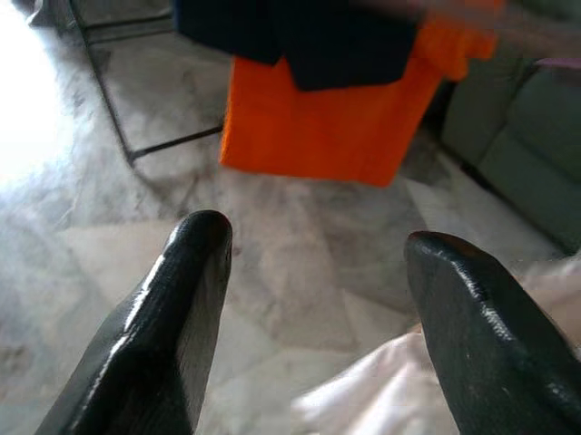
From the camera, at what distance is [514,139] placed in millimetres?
964

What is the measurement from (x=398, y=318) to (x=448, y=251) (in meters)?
0.801

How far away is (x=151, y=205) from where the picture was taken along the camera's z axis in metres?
0.906

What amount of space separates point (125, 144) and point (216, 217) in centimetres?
95.1

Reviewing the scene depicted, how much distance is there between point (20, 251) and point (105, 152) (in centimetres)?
33.2

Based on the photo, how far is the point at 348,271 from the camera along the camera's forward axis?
868 mm

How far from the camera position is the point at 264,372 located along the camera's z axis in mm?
707

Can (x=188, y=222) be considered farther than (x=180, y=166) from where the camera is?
No

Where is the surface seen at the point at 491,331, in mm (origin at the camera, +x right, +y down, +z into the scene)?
(33, 19, 60)

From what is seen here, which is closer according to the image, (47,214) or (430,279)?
(430,279)

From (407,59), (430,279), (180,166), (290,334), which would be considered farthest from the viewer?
(180,166)

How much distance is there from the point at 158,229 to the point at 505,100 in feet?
3.077

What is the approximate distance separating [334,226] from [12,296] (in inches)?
28.19

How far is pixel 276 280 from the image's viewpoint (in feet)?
2.715

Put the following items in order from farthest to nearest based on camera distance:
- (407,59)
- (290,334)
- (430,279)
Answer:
(290,334), (407,59), (430,279)

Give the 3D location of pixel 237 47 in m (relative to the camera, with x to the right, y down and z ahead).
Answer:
(-0.097, -0.289, 0.624)

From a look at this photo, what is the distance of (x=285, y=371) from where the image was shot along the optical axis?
2.345 ft

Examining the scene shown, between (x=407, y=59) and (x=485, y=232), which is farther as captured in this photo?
(x=485, y=232)

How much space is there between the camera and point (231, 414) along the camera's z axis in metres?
0.651

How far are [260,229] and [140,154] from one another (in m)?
0.381

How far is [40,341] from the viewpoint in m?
0.688

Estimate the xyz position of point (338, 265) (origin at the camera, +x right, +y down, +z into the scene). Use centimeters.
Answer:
(10.5, 11.8, 87.3)

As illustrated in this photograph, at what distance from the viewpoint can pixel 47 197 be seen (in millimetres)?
888
